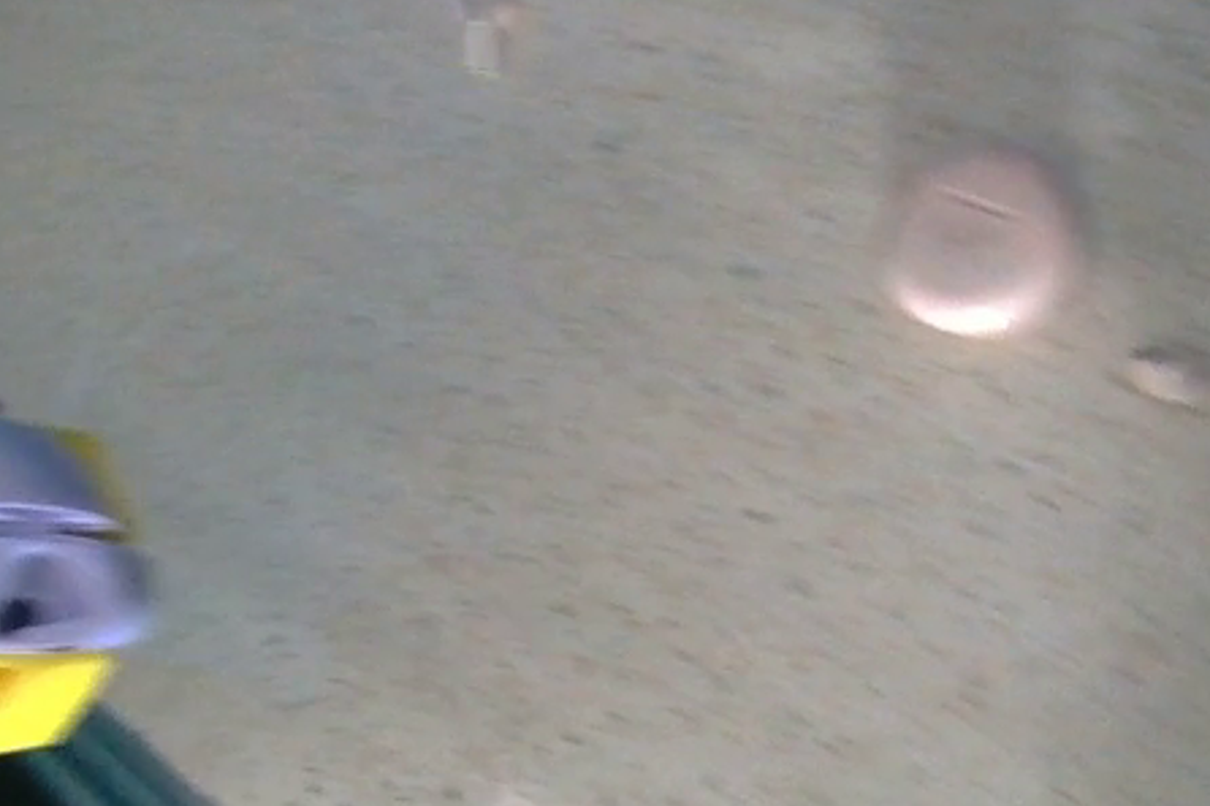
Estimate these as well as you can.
**the pale pink round disc, width
(in inches) Leave out the unit.**
1.7

**Give me the depth of the pale pink round disc. (in inches) Leave out the unit.**
10.5

